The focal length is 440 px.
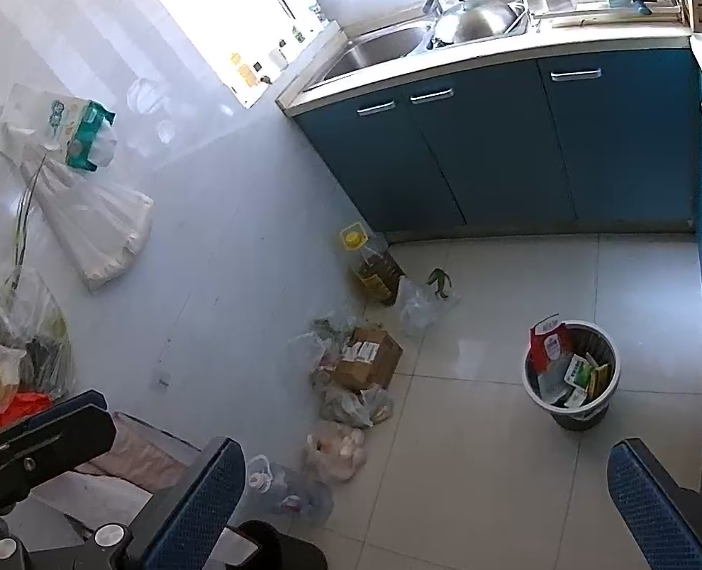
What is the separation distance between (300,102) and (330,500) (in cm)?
131.2

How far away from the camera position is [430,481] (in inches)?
47.26

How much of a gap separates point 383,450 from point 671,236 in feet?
3.97

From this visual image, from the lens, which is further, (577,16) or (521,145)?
(521,145)

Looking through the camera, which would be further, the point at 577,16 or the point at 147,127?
the point at 147,127

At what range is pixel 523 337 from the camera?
131.6 cm

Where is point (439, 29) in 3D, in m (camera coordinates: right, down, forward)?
(0.238, -0.796, 1.177)

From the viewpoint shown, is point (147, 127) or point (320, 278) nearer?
point (147, 127)

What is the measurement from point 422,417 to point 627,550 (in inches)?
29.60

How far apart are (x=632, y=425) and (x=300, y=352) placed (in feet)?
3.45

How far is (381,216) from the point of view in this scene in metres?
1.77

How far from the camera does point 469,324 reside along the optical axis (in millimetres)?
1459

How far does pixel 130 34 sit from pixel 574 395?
150.8cm

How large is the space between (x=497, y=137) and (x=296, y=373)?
97.8 cm

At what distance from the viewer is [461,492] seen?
1.13m

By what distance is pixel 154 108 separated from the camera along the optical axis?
3.382ft

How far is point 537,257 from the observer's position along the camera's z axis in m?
1.46

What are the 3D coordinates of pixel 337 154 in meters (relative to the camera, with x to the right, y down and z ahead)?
(-0.057, -0.464, 1.531)

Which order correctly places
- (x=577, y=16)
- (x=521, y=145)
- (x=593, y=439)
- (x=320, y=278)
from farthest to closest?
(x=320, y=278)
(x=521, y=145)
(x=593, y=439)
(x=577, y=16)

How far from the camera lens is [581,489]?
0.94m

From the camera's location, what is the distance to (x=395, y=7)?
1.42 m

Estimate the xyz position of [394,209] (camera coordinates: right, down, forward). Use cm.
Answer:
(16.5, -29.4, 169.5)

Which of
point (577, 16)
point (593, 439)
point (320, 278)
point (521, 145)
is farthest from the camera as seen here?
point (320, 278)
